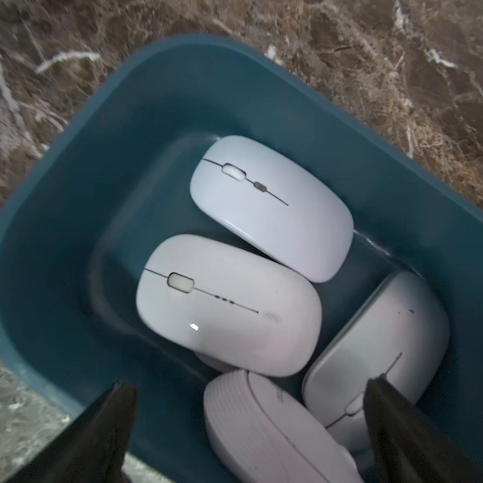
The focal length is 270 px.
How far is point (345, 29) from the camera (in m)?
0.225
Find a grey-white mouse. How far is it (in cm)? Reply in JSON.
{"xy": [382, 341], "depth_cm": 15.8}
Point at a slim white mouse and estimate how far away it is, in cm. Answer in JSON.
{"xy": [270, 204], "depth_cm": 16.3}
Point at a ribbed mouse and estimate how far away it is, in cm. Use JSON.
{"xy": [264, 431], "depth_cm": 11.6}
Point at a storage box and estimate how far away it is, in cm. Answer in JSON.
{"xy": [63, 250], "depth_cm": 13.7}
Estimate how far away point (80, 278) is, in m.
0.155
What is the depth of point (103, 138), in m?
0.128
